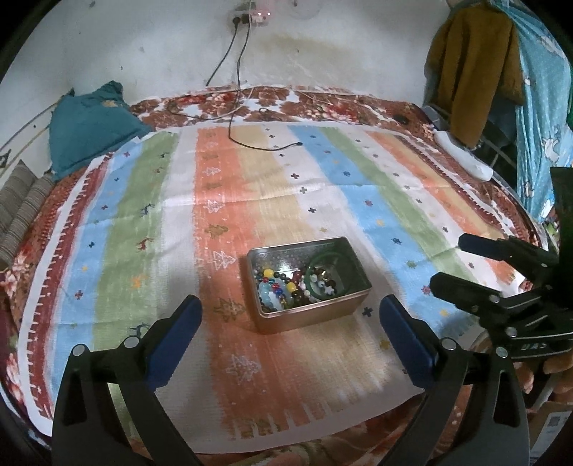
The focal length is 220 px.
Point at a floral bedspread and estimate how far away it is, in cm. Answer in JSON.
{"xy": [322, 104], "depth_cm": 89.4}
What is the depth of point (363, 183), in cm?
52.5
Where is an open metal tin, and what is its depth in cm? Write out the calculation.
Pixel: (355, 262)
Edge pixels: (303, 242), (314, 324)
Size in the image = √((314 - 303)² + (324 - 242)²) = 83 px
Physical size ≈ 11.0 cm
Depth = focal length × physical size / size in the image = 220 × 11.0 / 83 = 29.2 cm
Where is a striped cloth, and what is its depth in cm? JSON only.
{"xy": [251, 186], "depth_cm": 46.4}
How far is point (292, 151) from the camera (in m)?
0.593
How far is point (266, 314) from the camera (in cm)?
21.9
